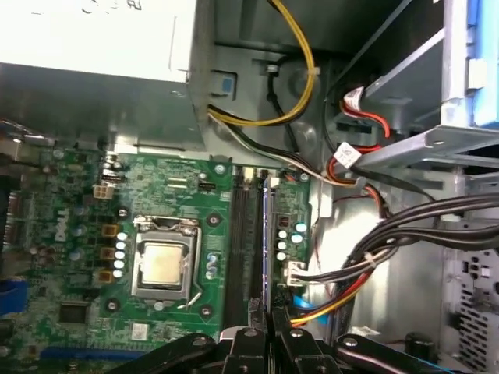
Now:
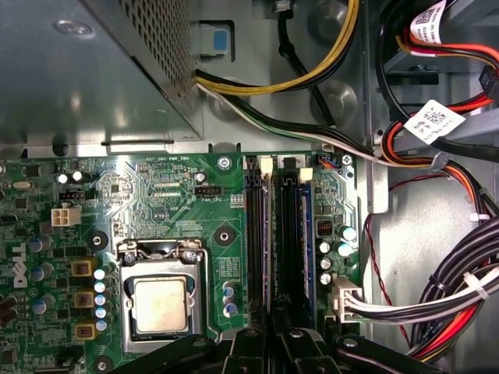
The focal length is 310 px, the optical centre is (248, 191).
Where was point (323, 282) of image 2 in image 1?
[279, 258]
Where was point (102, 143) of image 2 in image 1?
[134, 145]
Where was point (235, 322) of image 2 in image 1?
[213, 283]
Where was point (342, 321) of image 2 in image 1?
[288, 284]
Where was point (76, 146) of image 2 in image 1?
[114, 144]
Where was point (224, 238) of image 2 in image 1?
[213, 221]
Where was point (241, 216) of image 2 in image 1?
[227, 207]
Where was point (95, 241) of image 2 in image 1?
[120, 213]
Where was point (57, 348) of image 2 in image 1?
[80, 289]
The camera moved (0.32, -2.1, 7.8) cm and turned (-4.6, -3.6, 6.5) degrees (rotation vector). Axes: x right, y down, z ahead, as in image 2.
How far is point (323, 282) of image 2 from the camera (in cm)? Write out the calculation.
Match in image 1: (279, 258)
Lens distortion: small
With the camera's turn undone = (279, 258) rotated by (4.6, 3.6, -6.5) degrees = (304, 228)
Disparity in y = 228 - 282 = -54 px
Pixels from centre = 228 - 191 = 37 px
Depth = (focal length · move down - pixels from centre · move ahead) / disparity = (310 · (-2.1) - 37 · 7.8) / (-54) = (-651 - 288.6) / (-54) = -939.6 / (-54) = 17.4 cm
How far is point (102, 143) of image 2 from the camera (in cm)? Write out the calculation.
Match in image 1: (134, 145)
Lens distortion: small
With the camera's turn undone = (134, 145) rotated by (4.6, 3.6, -6.5) degrees = (148, 133)
Disparity in x = 148 - 102 = 46 px
Pixels from centre = 148 - 248 = -100 px
Depth = (focal length · move right - pixels from centre · move ahead) / disparity = (310 · 0.32 - (-100) · 7.8) / 46 = (99.2 - (-780)) / 46 = 879.2 / 46 = 19.1 cm
